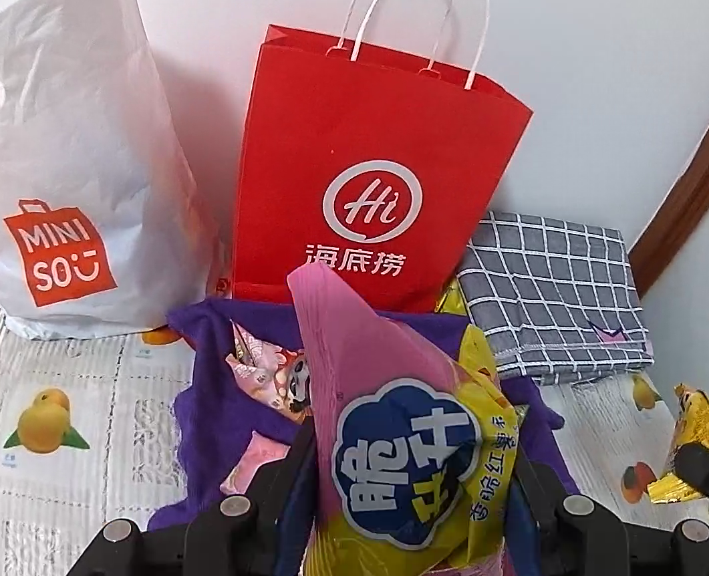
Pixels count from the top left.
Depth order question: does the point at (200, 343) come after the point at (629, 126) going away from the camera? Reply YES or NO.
NO

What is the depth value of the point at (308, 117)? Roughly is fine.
278 mm

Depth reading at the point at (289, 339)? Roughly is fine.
398 mm

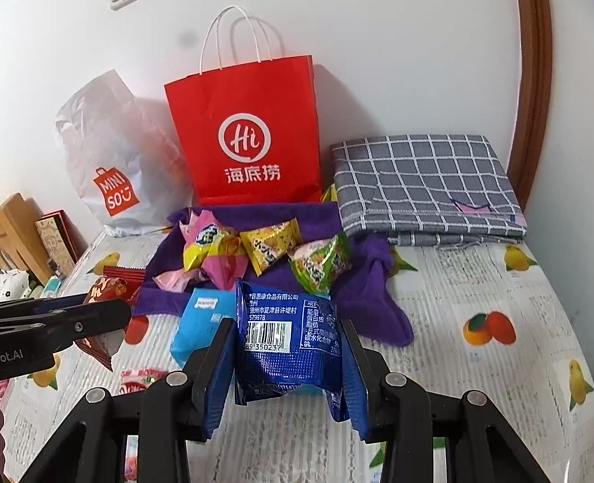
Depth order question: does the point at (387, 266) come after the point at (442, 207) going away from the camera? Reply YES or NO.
NO

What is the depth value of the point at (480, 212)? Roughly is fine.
386 mm

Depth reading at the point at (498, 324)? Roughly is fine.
277 mm

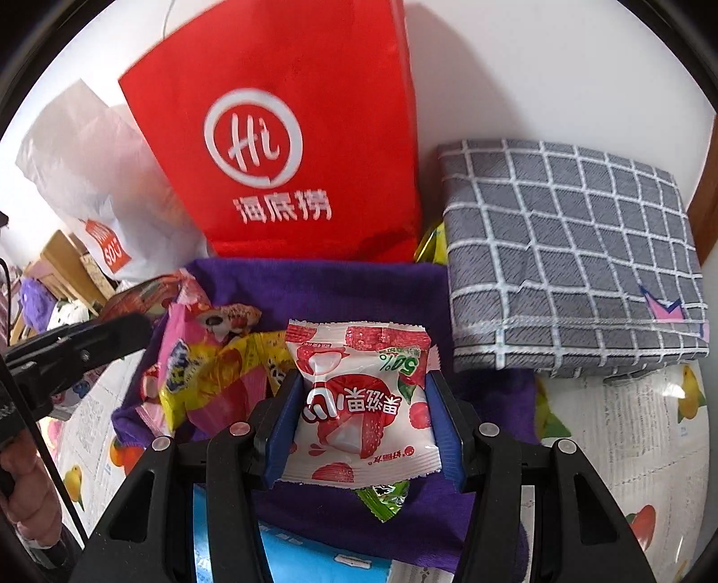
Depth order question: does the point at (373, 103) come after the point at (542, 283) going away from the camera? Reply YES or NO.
NO

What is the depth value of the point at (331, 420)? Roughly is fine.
95 mm

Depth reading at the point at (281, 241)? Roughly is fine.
248 mm

